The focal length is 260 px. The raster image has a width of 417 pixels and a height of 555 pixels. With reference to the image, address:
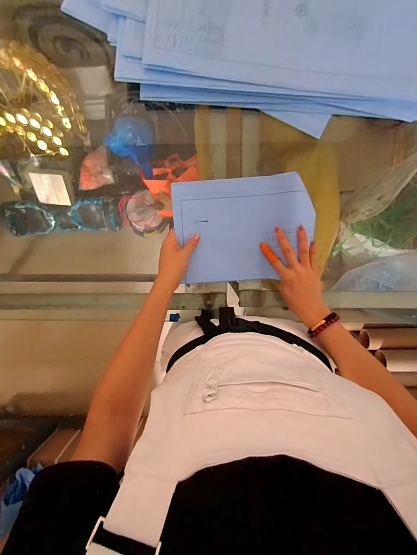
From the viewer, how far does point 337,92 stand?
20.64 inches

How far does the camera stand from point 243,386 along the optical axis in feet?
0.856

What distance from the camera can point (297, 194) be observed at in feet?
1.639

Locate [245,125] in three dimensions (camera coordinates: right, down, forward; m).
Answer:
(0.080, -0.335, 0.571)

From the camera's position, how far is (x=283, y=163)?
71.7cm

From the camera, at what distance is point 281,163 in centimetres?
71.6

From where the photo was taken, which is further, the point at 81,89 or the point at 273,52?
the point at 81,89

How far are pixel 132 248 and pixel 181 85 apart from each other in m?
1.019

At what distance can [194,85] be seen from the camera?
0.534 m

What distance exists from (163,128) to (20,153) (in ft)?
2.420

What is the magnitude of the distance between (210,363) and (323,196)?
640mm

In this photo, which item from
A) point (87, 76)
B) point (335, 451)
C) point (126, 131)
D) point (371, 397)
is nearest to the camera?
point (335, 451)

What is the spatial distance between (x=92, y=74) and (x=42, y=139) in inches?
16.76

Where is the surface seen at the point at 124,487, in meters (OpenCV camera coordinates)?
(-0.062, 0.157, 0.193)

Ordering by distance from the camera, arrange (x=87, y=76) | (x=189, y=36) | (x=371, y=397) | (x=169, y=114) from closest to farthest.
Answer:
(x=371, y=397)
(x=189, y=36)
(x=169, y=114)
(x=87, y=76)

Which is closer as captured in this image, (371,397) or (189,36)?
(371,397)

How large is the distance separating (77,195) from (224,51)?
1.170 m

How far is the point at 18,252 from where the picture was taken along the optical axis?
1515mm

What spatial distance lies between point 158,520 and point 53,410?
1.881m

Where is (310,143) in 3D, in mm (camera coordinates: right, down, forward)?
(277, -363, 703)

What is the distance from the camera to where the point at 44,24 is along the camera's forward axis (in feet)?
4.718

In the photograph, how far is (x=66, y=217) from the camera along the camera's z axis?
142.4 cm

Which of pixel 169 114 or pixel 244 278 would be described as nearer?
pixel 244 278
